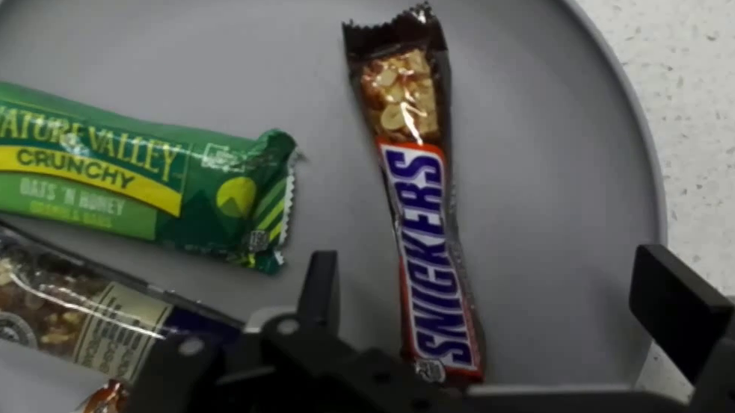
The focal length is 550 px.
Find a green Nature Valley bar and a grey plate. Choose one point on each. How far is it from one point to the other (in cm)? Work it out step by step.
Green Nature Valley bar: at (87, 169), depth ≈ 17.1 cm
Grey plate: at (543, 117), depth ≈ 19.3 cm
Offset in the image plane ≈ 15.1 cm
Depth offset = 19.3 - 17.1 = 2.2 cm
Straight-line distance = sqrt(offset in the image plane^2 + depth offset^2) = sqrt(15.1^2 + 2.2^2) = 15.3 cm
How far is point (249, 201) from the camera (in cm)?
18.3
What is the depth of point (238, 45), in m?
0.189
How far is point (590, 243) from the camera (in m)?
0.203
